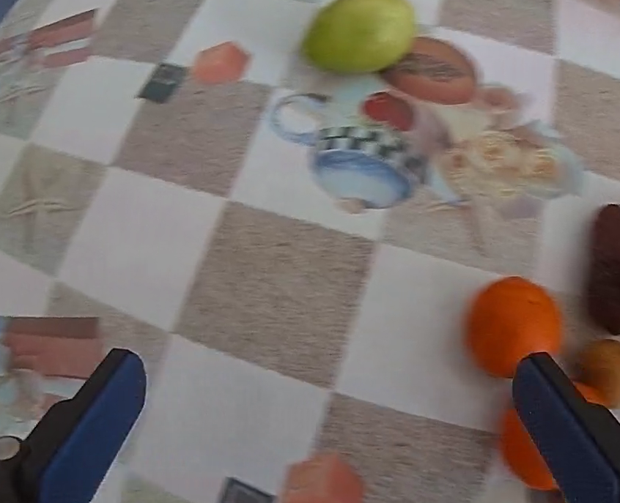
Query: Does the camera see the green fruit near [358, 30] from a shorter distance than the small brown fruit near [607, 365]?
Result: No
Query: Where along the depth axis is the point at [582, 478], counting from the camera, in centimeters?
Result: 6.9 cm
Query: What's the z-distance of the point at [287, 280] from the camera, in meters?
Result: 0.180 m
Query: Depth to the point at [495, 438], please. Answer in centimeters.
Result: 15.2 cm
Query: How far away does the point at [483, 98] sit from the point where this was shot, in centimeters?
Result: 19.9 cm
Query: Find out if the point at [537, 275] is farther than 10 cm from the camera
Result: Yes
